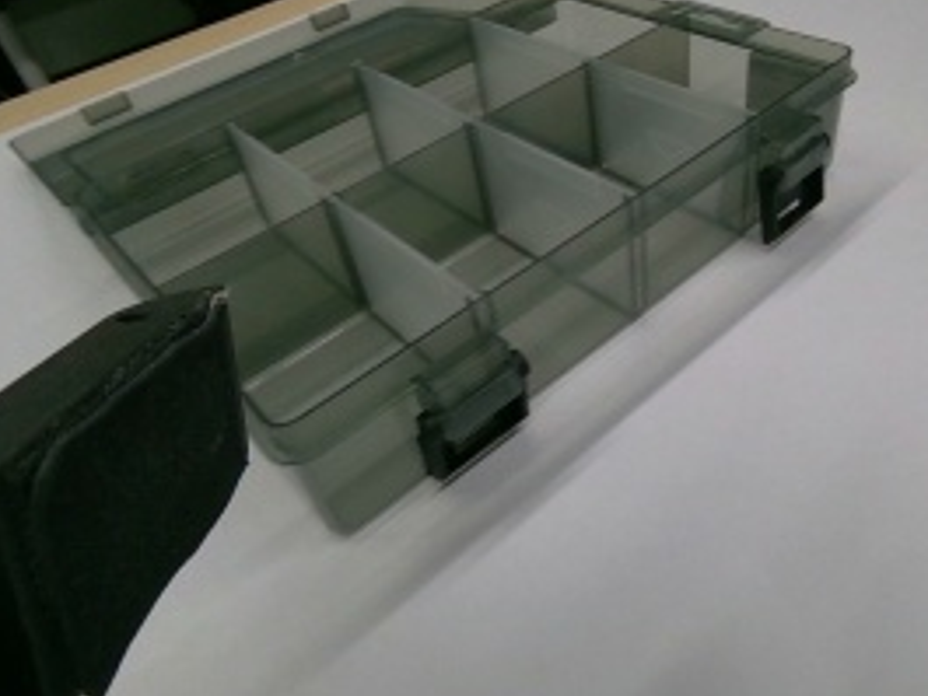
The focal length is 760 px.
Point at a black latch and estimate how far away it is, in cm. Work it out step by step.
Location: (474, 393)
Edges: (421, 436), (526, 381)
Size in pixels = √((526 − 421)² + (436 − 381)²) = 119 px
Real size ≈ 2.5 cm
Distance from the camera = focal length × real size / size in pixels = 760 × 2.5 / 119 = 16.0 cm
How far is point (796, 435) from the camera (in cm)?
17.6
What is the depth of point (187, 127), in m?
0.317
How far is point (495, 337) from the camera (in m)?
0.166
